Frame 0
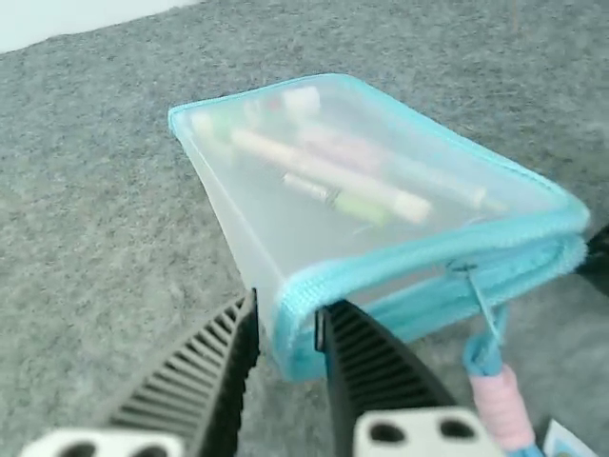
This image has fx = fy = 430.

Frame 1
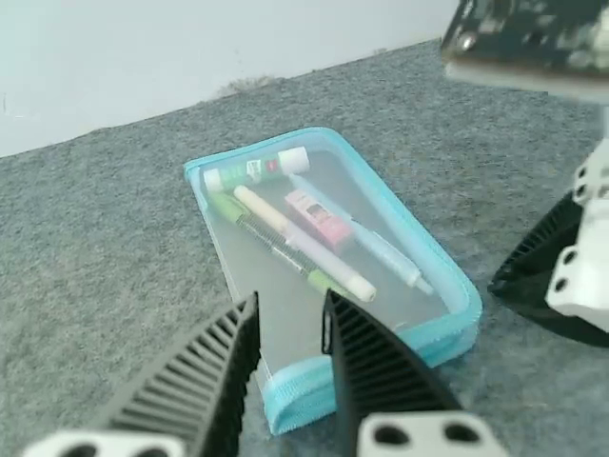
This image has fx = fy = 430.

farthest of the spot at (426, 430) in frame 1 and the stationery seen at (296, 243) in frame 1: stationery seen at (296, 243) in frame 1
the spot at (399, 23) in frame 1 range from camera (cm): 43
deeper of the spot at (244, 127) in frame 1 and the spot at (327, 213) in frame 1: spot at (244, 127) in frame 1
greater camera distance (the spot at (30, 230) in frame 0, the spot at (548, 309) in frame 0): spot at (30, 230) in frame 0
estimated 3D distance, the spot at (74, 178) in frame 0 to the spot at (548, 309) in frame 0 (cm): 26
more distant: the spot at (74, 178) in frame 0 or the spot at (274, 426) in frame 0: spot at (74, 178) in frame 0
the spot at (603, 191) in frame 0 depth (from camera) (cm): 21
